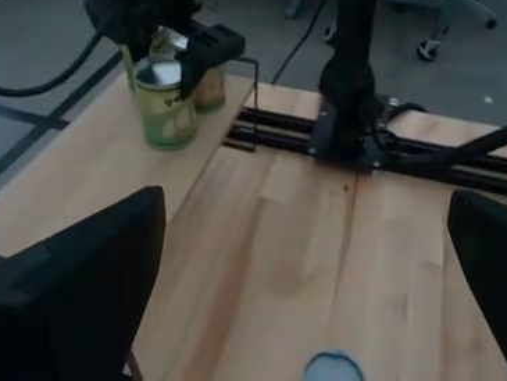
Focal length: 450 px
From the camera, how far is the can at (x=167, y=110)? In inches, please. A rough figure will do. Answer: about 21 inches
teleop check: sideways distance from claw to the can at (x=167, y=110)? In inches, please. A rough figure will do. Answer: 5 inches to the left
